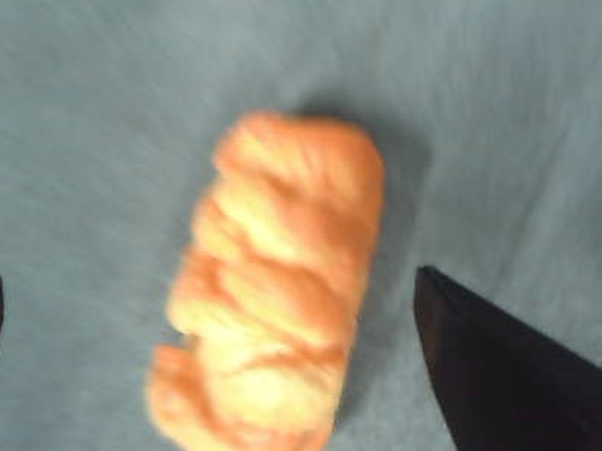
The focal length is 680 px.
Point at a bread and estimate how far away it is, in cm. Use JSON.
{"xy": [276, 289], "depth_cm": 19.8}
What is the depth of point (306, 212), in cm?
20.6
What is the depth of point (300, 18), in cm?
26.6
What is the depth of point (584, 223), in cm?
21.4
